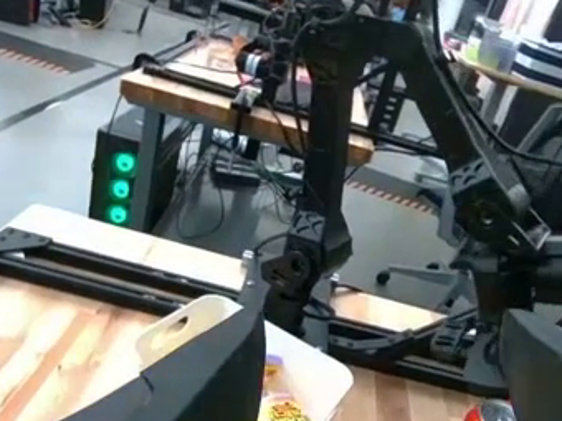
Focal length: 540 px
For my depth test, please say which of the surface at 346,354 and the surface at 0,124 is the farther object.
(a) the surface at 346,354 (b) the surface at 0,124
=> (b)
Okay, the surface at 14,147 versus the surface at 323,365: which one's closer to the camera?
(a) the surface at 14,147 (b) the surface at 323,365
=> (b)
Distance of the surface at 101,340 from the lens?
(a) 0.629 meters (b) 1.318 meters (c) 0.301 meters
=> (a)
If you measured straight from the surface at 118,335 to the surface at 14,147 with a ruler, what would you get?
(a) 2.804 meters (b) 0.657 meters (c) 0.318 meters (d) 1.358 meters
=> (a)
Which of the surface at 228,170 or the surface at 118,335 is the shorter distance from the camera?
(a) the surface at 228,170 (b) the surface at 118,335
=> (b)
